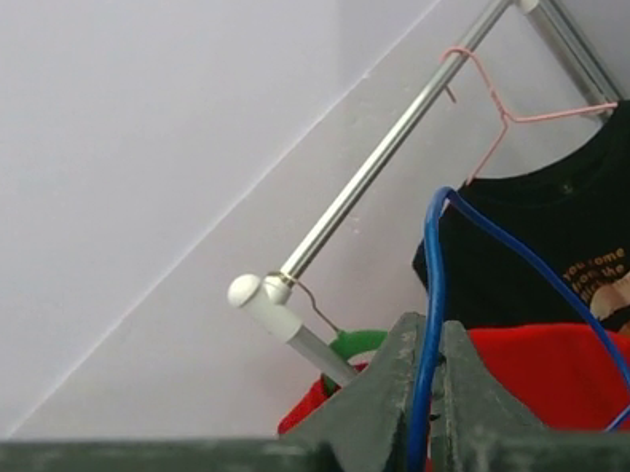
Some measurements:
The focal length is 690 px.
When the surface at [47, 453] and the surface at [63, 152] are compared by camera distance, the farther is the surface at [63, 152].
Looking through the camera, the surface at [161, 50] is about 77.6 centimeters away.
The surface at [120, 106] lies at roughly 75.4 centimeters from the camera.
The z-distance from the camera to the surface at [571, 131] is 99.4 centimeters.
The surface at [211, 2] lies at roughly 80.1 centimeters from the camera.
